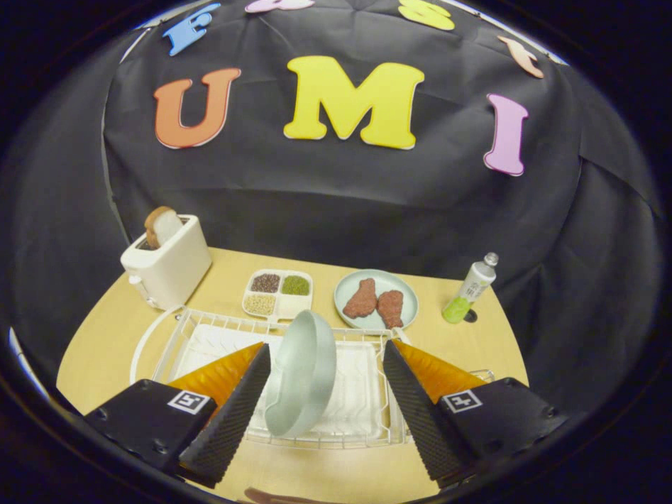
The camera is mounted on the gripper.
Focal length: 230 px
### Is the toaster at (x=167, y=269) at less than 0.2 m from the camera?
nope

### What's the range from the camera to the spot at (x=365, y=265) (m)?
0.750 m

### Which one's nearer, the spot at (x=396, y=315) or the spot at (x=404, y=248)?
the spot at (x=396, y=315)

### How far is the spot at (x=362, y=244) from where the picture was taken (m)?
0.701 m

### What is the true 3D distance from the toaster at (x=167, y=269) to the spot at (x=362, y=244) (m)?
0.540 m

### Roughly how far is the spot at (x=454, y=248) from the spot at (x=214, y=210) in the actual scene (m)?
0.789 m

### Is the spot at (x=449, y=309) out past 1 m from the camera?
nope

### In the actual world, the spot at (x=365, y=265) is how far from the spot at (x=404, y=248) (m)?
0.143 m

